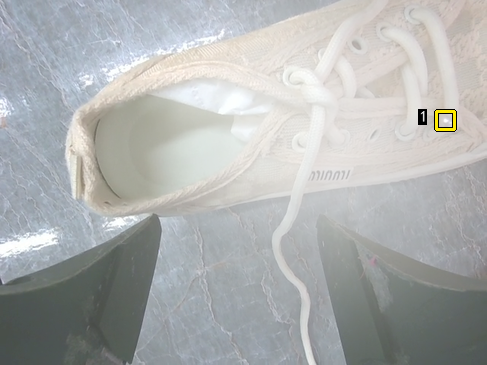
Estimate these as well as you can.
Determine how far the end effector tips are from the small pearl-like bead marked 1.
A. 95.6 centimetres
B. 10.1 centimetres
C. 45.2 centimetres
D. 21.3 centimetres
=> B. 10.1 centimetres
